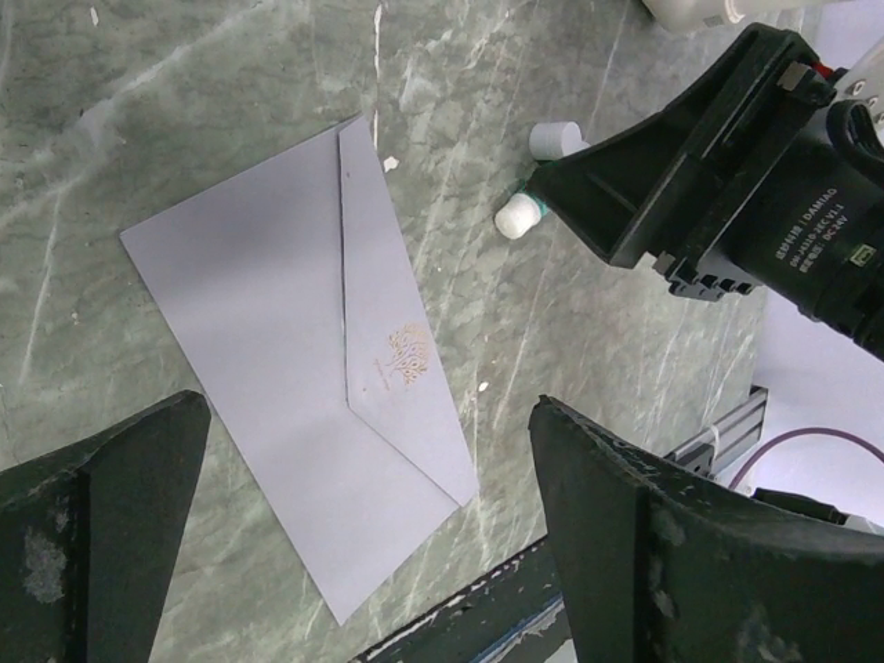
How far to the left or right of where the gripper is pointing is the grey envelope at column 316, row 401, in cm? 2.7 centimetres to the left
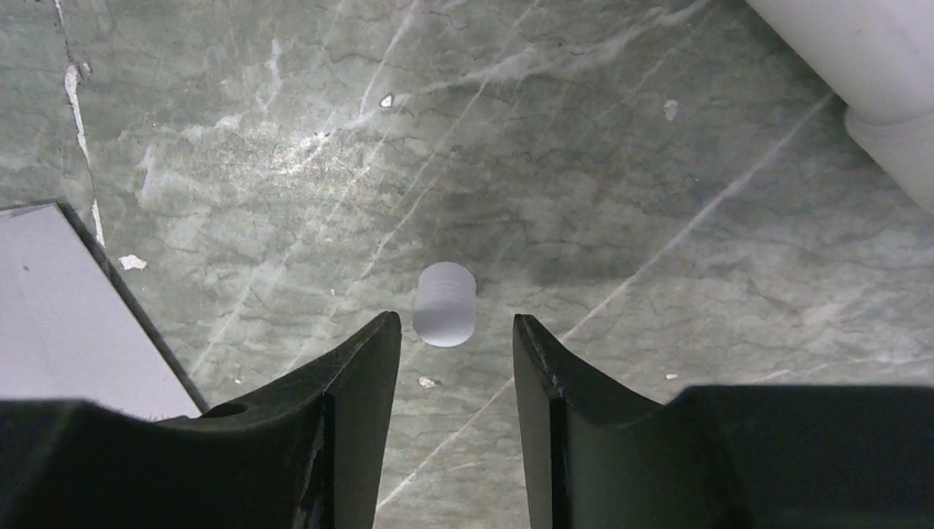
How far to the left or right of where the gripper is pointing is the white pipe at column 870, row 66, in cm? 9.4 centimetres to the right
